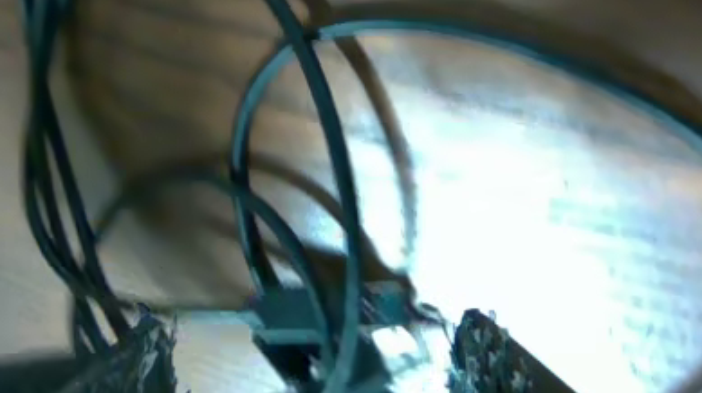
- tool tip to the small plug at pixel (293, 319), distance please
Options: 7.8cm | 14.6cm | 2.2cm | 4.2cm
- 7.8cm
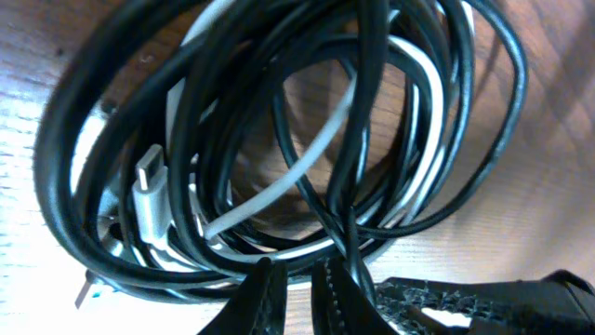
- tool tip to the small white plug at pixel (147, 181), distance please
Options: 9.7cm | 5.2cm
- 5.2cm
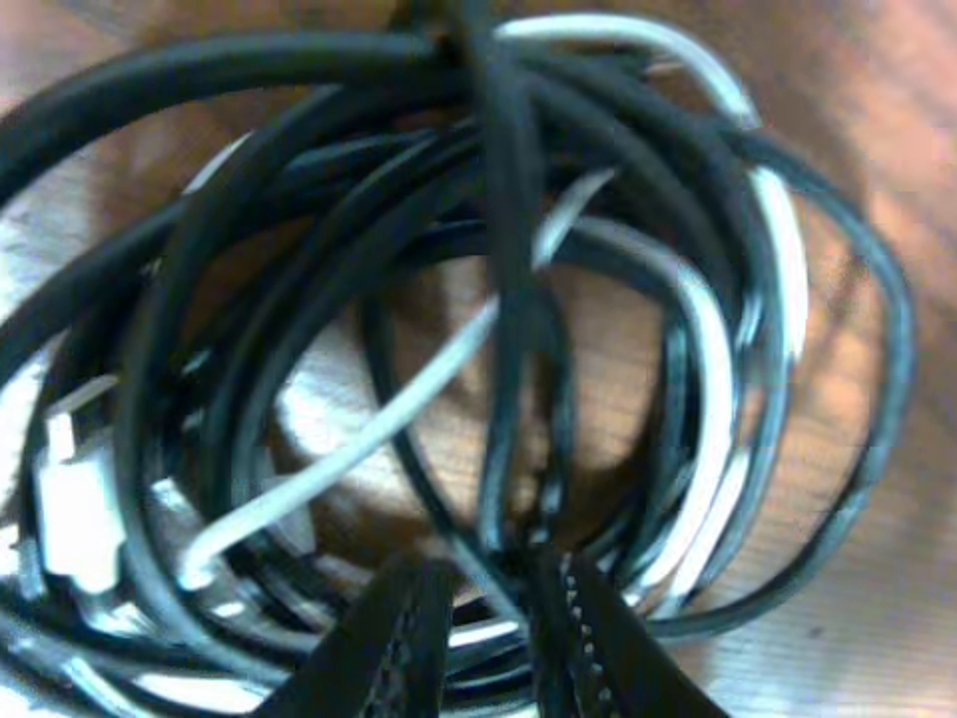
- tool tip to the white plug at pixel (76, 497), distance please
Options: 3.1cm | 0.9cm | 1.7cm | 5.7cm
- 5.7cm
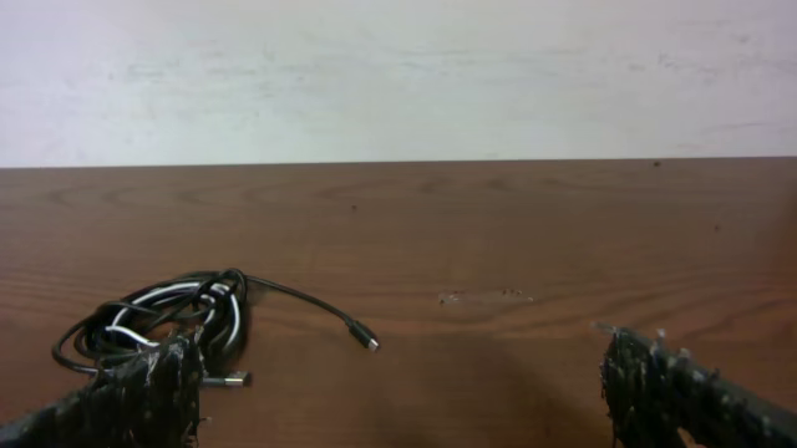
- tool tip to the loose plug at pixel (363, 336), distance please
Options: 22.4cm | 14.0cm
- 22.4cm
